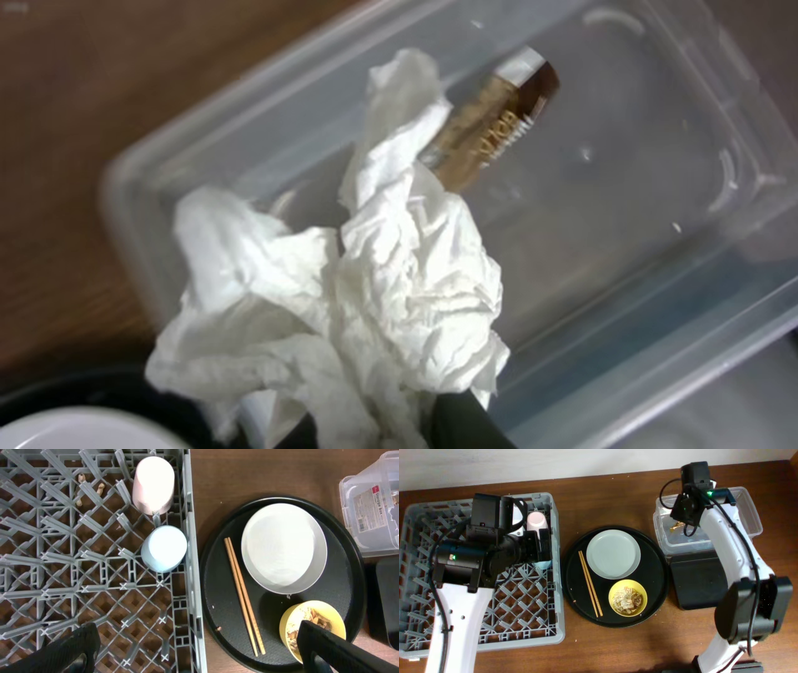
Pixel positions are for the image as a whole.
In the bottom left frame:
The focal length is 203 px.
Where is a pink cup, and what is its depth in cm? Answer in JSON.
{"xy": [153, 484], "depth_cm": 30.4}
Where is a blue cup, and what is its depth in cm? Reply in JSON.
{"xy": [163, 548], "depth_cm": 29.2}
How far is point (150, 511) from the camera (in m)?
0.367
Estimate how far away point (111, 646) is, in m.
0.361
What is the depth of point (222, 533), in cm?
41.1
